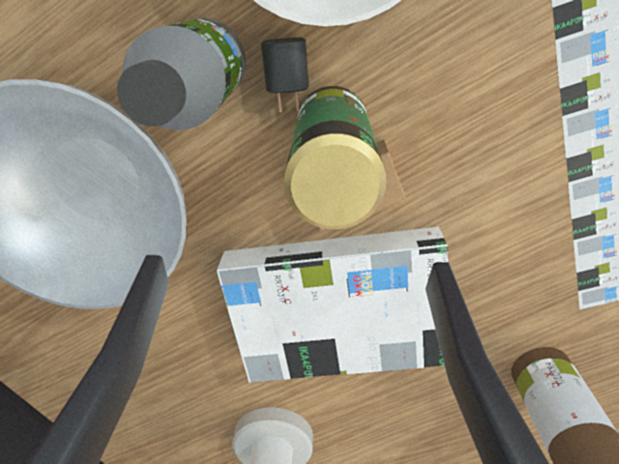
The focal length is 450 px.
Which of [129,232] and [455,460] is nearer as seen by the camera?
[129,232]

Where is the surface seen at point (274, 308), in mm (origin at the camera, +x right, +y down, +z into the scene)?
(-31, 67, 398)

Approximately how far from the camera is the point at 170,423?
52.2 cm

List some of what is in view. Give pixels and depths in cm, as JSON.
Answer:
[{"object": "can", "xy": [334, 161], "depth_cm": 22.6}, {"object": "bottle", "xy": [180, 73], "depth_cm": 23.1}, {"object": "book", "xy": [334, 304], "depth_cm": 39.4}, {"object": "plug", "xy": [285, 66], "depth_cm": 31.0}, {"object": "bowl", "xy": [81, 196], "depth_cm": 38.4}]

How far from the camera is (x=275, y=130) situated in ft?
1.17

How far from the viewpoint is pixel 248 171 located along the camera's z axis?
37.3 cm

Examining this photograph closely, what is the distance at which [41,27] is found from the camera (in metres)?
0.33

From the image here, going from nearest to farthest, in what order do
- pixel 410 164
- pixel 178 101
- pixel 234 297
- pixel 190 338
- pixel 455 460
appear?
1. pixel 178 101
2. pixel 410 164
3. pixel 234 297
4. pixel 190 338
5. pixel 455 460

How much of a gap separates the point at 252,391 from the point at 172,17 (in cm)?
36.9

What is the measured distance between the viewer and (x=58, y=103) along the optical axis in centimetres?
33.1

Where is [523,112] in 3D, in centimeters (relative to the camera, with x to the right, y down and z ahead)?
(16.2, -9.0, 34.3)

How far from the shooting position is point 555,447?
1.236 feet

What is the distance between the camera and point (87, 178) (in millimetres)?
376

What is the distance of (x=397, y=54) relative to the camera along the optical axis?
32.7cm

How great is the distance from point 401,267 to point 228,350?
20.5cm

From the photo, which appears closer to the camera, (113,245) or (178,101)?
(178,101)

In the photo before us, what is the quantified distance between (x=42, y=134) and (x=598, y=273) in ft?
1.59

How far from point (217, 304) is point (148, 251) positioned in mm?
89
